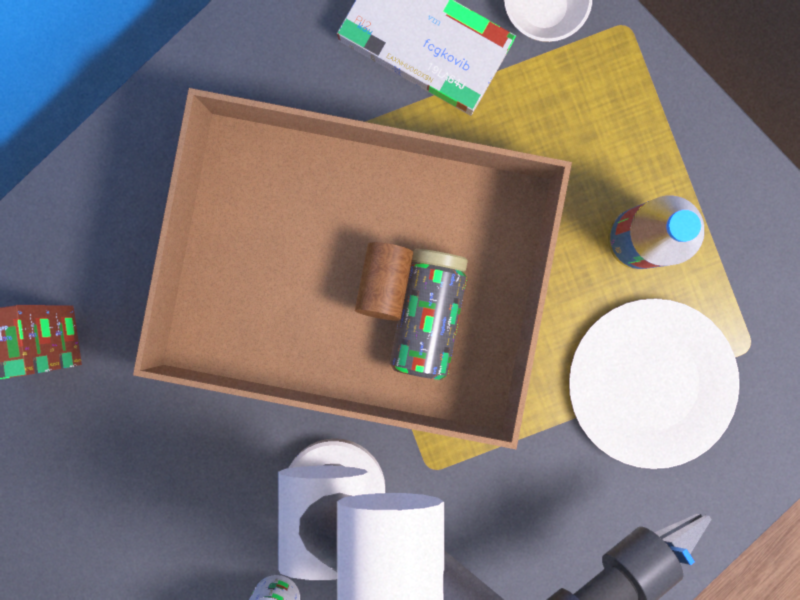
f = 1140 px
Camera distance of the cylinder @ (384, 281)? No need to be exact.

1.2 m

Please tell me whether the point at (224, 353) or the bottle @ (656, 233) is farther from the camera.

The point at (224, 353)

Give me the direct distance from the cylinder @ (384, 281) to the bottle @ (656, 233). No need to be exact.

0.3 m

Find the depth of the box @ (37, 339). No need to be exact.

1.1 m

